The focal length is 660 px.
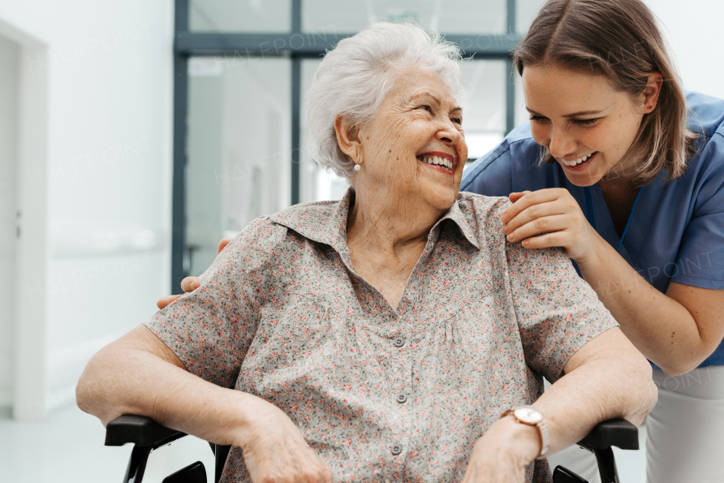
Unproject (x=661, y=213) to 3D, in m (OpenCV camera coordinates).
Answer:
(0.65, -0.06, 1.40)

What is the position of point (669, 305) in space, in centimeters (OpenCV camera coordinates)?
(62, 13, 131)

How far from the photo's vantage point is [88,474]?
2.98 meters

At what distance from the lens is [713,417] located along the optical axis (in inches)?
58.2

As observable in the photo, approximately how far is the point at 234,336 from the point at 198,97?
17.4 ft

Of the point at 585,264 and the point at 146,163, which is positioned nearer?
the point at 585,264

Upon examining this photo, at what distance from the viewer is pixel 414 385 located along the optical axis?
1.15m

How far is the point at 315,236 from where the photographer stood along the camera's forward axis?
1297 millimetres

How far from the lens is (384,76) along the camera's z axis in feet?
4.70

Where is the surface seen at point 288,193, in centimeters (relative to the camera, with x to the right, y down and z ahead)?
(-68, -45, 623)

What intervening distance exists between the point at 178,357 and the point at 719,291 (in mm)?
1082

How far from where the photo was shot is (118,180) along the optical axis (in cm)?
498

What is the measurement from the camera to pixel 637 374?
105cm

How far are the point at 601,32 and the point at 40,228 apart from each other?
3.66 m

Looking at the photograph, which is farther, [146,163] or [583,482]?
[146,163]

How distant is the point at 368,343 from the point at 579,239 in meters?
0.43

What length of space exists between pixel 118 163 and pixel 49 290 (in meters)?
1.30

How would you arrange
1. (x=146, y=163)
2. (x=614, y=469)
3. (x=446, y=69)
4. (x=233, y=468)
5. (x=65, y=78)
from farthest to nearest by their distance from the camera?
(x=146, y=163) → (x=65, y=78) → (x=446, y=69) → (x=233, y=468) → (x=614, y=469)

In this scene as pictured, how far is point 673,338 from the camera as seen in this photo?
1.31 metres

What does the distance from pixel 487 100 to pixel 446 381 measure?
16.9ft

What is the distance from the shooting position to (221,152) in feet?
20.4

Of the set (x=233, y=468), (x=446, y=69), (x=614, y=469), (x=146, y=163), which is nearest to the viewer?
(x=614, y=469)
